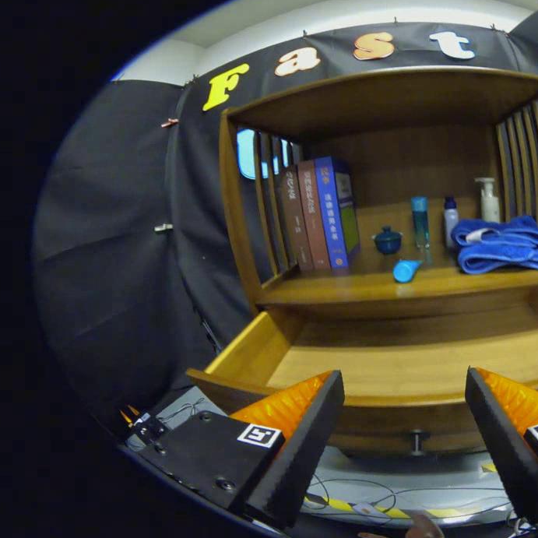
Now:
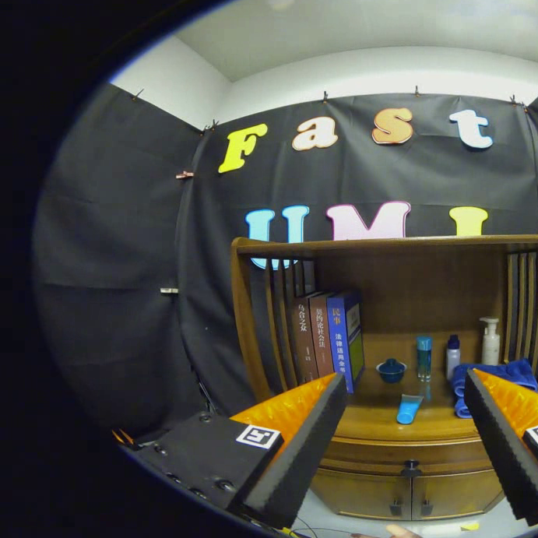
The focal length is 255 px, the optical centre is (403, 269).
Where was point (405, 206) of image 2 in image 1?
hidden
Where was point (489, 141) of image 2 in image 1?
[471, 54]
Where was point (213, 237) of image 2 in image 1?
[203, 166]
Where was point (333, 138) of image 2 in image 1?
[316, 61]
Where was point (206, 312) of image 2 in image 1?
[202, 240]
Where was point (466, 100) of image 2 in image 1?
[446, 25]
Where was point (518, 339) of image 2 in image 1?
[518, 202]
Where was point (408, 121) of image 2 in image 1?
[389, 41]
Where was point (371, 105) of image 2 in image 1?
[351, 33]
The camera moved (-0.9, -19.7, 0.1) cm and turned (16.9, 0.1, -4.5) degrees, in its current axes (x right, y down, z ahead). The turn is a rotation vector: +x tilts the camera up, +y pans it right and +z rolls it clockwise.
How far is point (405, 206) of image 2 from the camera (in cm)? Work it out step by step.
Same point in image 1: hidden, so can't triangulate
Depth by eye ≈ 108.3 cm
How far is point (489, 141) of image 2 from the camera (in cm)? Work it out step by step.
Same point in image 1: (471, 54)
Lens distortion: too large to triangulate
Depth by eye ≈ 112.4 cm
